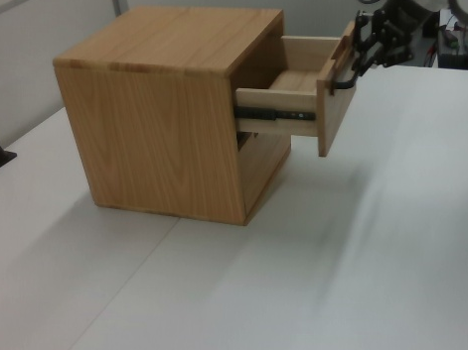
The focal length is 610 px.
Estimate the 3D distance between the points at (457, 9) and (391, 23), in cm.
16.5
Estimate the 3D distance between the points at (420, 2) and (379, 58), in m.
0.141
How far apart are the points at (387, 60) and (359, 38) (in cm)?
6.8
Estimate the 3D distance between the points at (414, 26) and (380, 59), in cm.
9.8
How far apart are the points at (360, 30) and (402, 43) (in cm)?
8.1
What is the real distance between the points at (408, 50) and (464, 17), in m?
0.209
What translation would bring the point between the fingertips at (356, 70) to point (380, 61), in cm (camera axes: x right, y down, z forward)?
4.1, -0.9, -3.1
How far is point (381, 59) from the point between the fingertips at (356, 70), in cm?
5.5
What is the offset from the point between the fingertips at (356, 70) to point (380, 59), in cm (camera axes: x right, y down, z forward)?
3.9, -1.0, -3.9
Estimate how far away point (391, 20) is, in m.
1.050
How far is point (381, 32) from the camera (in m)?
1.083
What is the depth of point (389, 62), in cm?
112.8
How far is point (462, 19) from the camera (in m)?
0.914
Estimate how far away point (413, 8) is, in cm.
102.8
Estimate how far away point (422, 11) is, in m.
1.041
